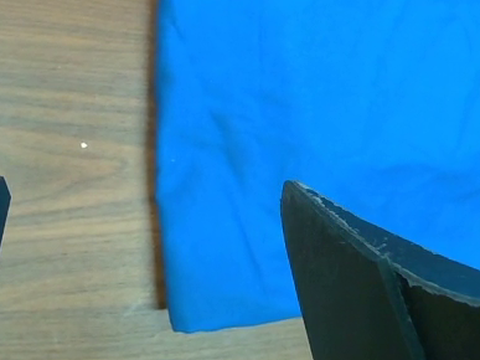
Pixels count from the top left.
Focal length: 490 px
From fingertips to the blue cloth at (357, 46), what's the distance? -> The gap is 0.271 meters.
